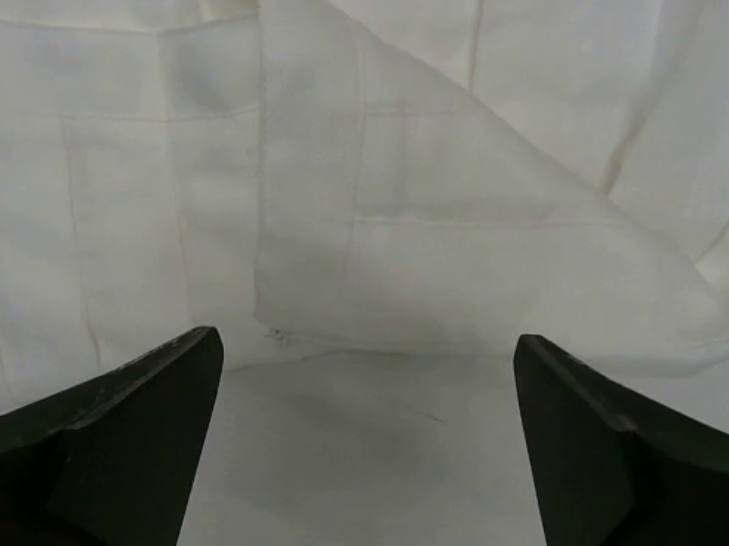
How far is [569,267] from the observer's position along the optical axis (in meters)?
0.253

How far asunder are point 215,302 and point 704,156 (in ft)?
0.726

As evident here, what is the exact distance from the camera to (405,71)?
0.233 metres

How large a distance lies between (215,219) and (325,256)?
0.160ft

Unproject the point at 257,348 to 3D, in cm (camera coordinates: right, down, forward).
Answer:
(-4.8, 3.4, 26.3)

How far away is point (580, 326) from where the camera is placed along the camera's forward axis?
0.258m

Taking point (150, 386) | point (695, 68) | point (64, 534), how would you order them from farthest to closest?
point (695, 68) → point (150, 386) → point (64, 534)

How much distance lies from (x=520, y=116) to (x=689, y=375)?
0.145 meters

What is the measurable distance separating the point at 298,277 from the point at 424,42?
110 mm

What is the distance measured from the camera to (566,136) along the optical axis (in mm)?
241

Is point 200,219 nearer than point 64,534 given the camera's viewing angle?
No

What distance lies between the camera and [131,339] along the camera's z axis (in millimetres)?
265

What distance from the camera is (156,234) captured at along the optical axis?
252 mm

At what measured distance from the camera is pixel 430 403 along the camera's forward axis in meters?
0.268

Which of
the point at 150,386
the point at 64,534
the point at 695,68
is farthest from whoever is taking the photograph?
the point at 695,68

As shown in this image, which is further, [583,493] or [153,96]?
[153,96]

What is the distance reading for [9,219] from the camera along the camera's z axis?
254mm

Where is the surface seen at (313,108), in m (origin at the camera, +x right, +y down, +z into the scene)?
(-0.020, -0.066, 0.234)

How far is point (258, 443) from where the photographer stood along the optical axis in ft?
0.901

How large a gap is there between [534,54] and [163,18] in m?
0.149

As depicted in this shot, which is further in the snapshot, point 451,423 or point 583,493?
point 451,423

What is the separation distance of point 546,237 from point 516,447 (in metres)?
0.102

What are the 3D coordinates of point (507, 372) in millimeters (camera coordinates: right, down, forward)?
(66, 46, 264)
